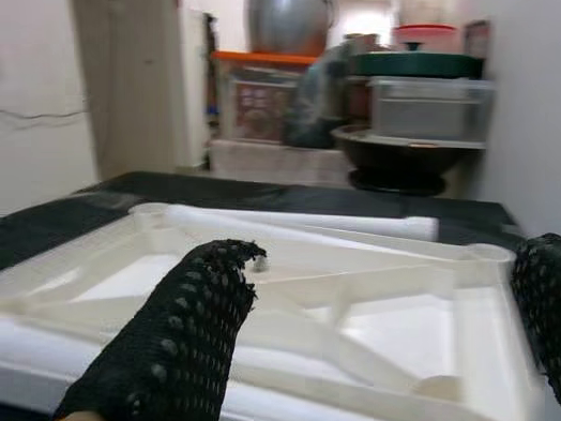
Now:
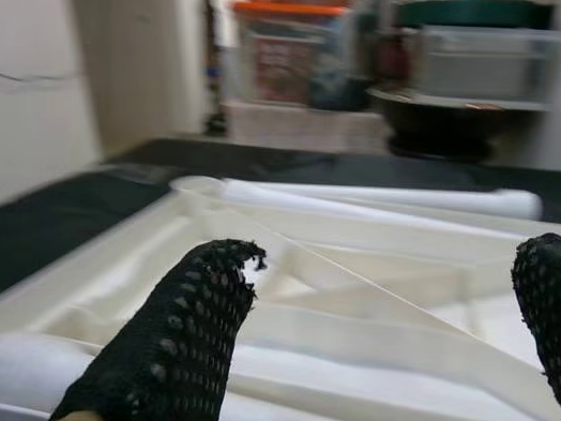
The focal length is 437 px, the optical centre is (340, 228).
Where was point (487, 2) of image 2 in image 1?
[429, 56]
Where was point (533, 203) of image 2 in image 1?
[431, 227]
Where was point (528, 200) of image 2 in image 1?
[427, 225]
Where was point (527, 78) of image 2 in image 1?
[466, 121]
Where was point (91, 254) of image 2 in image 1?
[46, 259]
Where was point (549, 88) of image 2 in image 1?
[486, 129]
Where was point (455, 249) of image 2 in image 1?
[351, 262]
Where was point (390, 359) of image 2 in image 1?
[257, 337]
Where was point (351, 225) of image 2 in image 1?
[268, 242]
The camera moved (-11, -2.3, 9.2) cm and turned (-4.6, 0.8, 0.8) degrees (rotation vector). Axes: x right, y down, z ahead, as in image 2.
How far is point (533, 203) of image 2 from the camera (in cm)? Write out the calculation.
Same point in image 1: (431, 227)
Lens distortion: small
Without the rotation = (431, 227) rotated by (4.6, -0.8, -0.8) degrees = (425, 191)
Shift in x = 425 − 533 = -108 px
Pixels from centre = 425 − 340 = 85 px
Depth = (focal length × move right − pixels from centre × move ahead) ÷ shift = (437 × (-11) − 85 × 9.2) ÷ (-108) = (-4807 − 782) ÷ (-108) = -5589 ÷ (-108) = 51.8 cm
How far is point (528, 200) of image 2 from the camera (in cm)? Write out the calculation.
Same point in image 1: (427, 225)
Lens distortion: small
Without the rotation = (427, 225) rotated by (4.6, -0.8, -0.8) degrees = (421, 189)
Shift in x = 421 − 528 = -107 px
Pixels from centre = 421 − 340 = 81 px
Depth = (focal length × move right − pixels from centre × move ahead) ÷ shift = (437 × (-11) − 81 × 9.2) ÷ (-107) = (-4807 − 745.2) ÷ (-107) = -5552.2 ÷ (-107) = 51.9 cm
